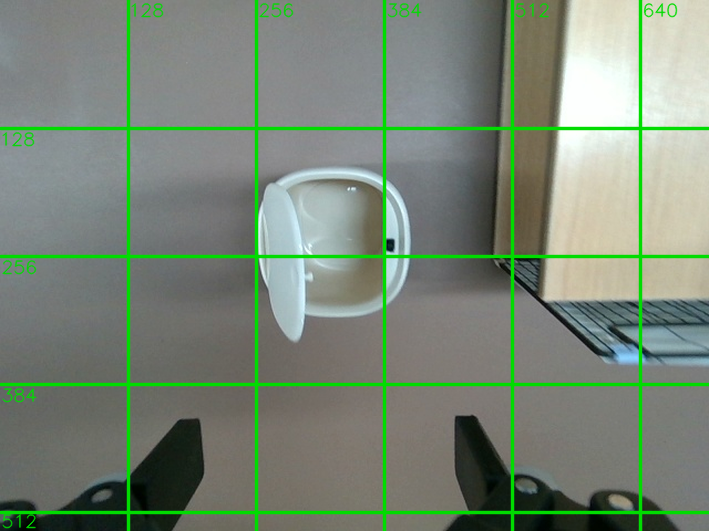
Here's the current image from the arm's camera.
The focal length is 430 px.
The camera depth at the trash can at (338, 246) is 50.2 centimeters.
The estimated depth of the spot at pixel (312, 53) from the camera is 45.4 centimeters.
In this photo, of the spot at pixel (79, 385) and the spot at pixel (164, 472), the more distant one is the spot at pixel (79, 385).
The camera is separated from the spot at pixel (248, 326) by 53.8 centimeters.
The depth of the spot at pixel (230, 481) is 59.9 centimeters.
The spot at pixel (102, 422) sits 58.1 centimeters from the camera.
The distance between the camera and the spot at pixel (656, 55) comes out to 29.8 centimeters.
